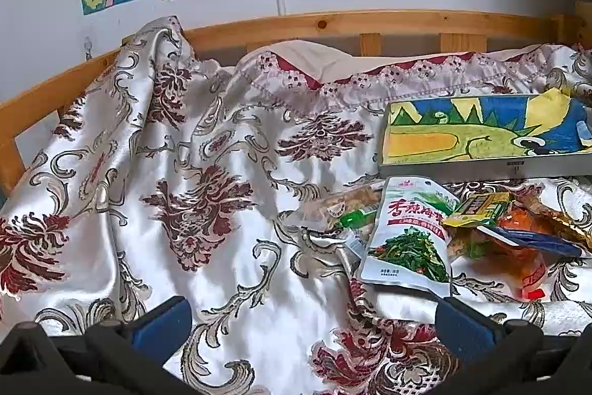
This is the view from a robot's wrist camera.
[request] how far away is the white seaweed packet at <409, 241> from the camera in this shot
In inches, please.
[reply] 13.9
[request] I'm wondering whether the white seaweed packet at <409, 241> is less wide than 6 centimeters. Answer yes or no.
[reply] no
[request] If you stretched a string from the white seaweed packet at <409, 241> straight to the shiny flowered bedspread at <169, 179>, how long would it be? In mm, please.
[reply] 330
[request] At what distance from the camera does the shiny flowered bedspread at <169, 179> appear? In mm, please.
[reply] 497
